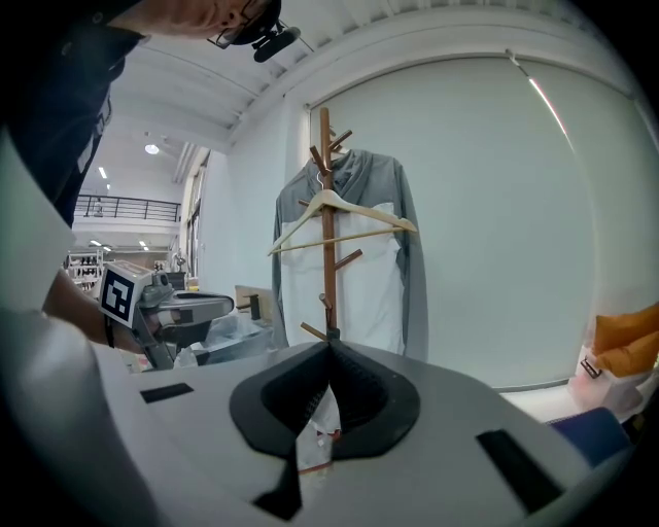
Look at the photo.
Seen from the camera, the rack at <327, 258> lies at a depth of 0.431 m.
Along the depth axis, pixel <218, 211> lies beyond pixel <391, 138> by 0.918 m.
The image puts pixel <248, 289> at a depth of 1.097 m.
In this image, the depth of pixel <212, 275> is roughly 1.723 m.
